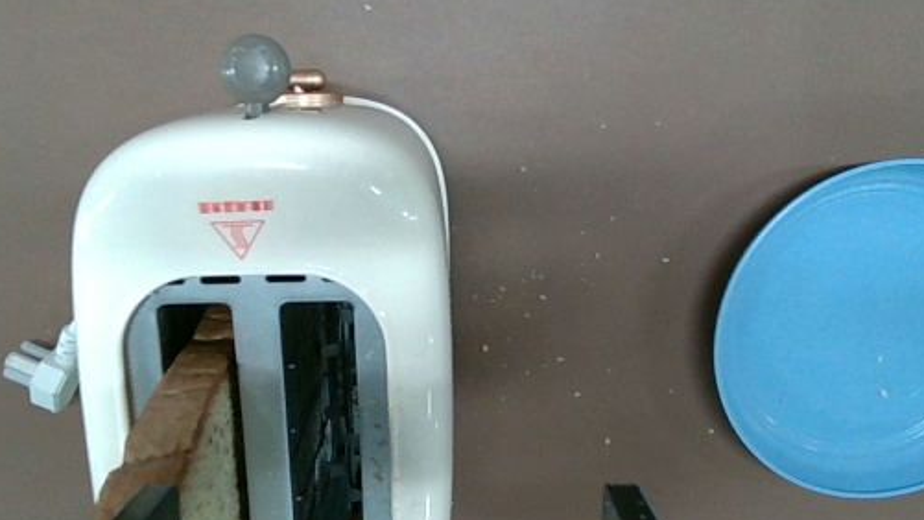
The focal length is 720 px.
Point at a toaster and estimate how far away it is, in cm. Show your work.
Position in the image: (288, 211)
Edge pixels: (78, 349), (450, 349)
Apparent size = 450 - 78 = 372 px
True size ≈ 12.8 cm
Distance from the camera = focal length · true size / apparent size = 720 · 12.8 / 372 = 24.8 cm
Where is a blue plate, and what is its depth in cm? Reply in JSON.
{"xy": [869, 327], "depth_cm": 41.3}
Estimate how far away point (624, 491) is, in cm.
14.2
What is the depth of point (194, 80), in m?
0.380
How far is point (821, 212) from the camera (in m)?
0.396
